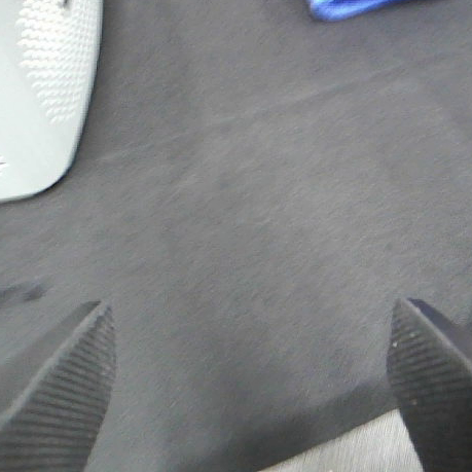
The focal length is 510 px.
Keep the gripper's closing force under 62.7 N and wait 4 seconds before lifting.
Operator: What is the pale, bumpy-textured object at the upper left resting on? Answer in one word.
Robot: Cloth
Operator: Do we move right or left to line up with the spot at (11, 93)? Reply in plain English.
Robot: It's left for the spot at (11, 93).
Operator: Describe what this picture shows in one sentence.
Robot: Two ridged gripper fingers reach in over a dark grey cloth, with part of a whitish textured object at the upper left and a bit of something blue at the top edge.
Operator: In the approach direction, what's the distance between the fingertips and the spot at (11, 93)? Reply in plain English.
Robot: 26.8 cm in the pointing direction.
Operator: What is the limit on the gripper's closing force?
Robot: 62.7 N
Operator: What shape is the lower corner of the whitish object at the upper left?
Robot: Smoothly rounded
